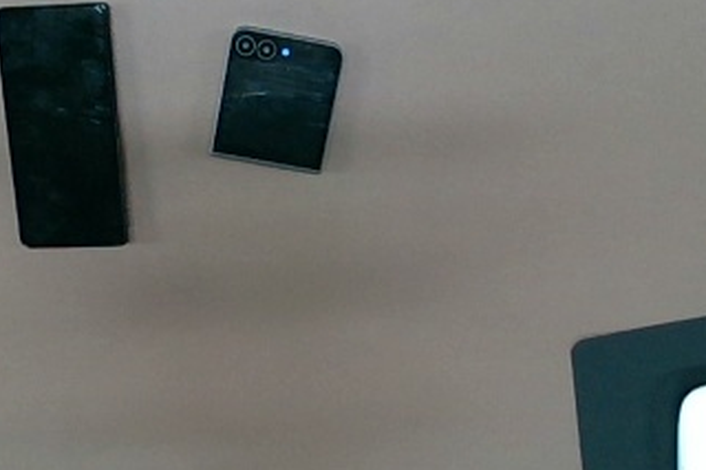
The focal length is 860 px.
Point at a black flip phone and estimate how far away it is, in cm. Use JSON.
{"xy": [54, 47], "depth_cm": 53.1}
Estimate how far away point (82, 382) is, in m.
0.608
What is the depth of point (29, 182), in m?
0.556
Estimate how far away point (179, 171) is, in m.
0.564
